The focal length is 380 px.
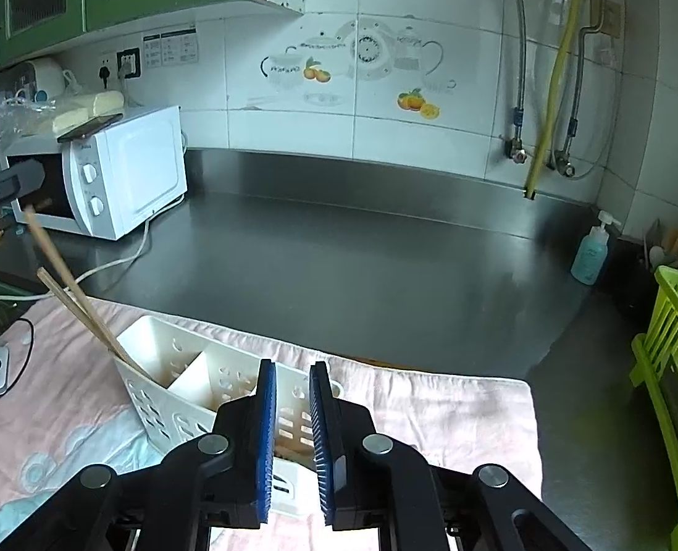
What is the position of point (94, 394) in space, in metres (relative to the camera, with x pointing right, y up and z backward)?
(-0.302, -0.152, -0.389)

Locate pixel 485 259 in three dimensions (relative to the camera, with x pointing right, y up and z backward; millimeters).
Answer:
(320, 34, -783)

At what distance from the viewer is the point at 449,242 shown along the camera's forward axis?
83.5cm

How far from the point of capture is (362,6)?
0.705 meters

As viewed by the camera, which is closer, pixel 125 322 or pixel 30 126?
pixel 125 322

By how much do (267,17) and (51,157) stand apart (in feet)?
1.974

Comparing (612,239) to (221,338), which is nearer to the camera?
(221,338)

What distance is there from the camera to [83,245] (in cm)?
71.1

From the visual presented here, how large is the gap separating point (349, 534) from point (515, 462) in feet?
0.671

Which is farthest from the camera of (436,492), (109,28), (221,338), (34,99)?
(34,99)

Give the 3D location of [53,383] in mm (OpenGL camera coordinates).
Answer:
(-375, -148, -386)

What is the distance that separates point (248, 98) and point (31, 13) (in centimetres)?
61.6

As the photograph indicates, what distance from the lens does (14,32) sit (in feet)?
1.686

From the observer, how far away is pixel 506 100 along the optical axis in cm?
75.9

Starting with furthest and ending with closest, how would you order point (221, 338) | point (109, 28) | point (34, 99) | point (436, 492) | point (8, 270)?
point (34, 99) → point (8, 270) → point (109, 28) → point (221, 338) → point (436, 492)

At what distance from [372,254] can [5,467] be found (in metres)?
0.714

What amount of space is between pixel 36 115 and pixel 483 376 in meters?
1.075

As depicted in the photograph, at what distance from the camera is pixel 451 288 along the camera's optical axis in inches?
26.83

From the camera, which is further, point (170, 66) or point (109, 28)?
point (170, 66)

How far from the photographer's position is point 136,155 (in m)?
0.715

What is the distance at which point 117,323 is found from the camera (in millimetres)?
504

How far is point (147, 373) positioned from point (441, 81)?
0.817 metres

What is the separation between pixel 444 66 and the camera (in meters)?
0.750
